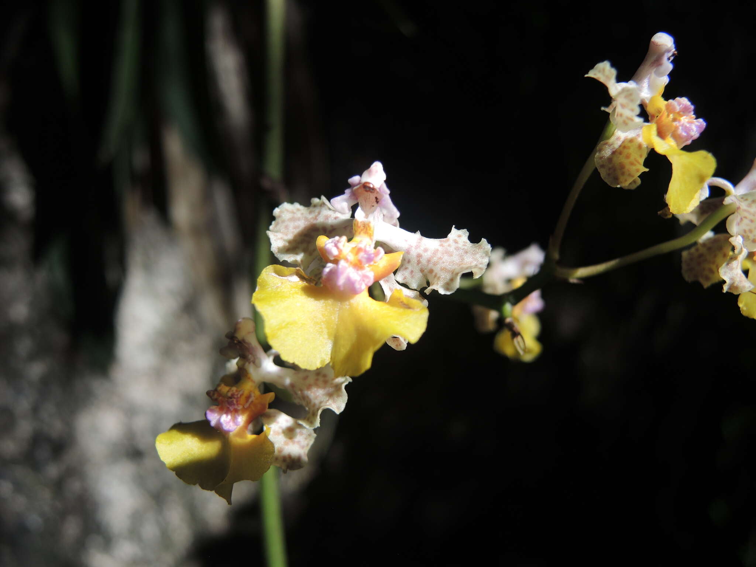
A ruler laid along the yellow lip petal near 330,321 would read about 1.5 centimeters.
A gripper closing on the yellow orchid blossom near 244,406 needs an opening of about 1.9 centimeters.
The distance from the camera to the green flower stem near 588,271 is 6.9 centimeters.
